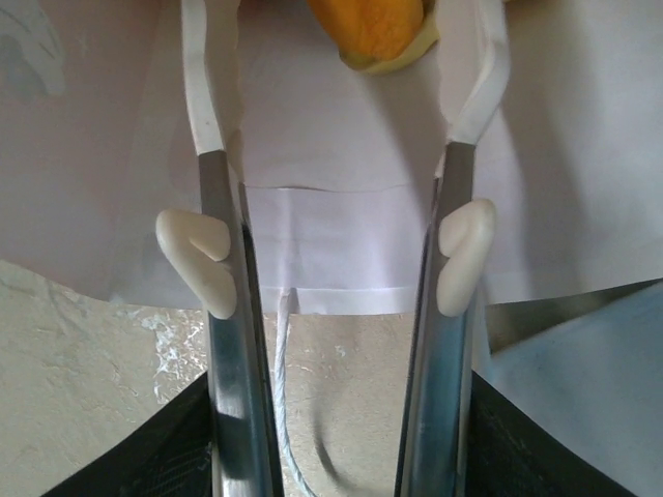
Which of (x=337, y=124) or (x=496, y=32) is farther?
(x=337, y=124)

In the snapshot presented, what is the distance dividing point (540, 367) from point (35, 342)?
25.7cm

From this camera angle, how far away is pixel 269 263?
185mm

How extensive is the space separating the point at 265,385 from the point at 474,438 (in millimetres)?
40

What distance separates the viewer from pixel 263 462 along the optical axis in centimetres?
7.0

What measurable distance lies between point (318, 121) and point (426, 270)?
0.132 metres

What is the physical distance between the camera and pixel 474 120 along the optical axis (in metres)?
0.094

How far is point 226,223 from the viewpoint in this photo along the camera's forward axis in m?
0.083

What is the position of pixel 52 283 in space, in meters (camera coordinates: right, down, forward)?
(-0.158, 0.021, 0.227)

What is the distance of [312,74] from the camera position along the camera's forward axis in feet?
0.631

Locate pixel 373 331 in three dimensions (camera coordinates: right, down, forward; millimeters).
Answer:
(18, 37, 177)

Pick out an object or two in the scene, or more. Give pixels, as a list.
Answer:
- fake bread [378,25]

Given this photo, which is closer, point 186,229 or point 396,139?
point 186,229

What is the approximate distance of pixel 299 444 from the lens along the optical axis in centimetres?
18.0

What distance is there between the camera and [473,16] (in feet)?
0.339

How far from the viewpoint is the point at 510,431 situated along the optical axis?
6.2 cm

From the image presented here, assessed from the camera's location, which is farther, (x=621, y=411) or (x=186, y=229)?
(x=621, y=411)

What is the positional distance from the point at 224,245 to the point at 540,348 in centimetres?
13.6
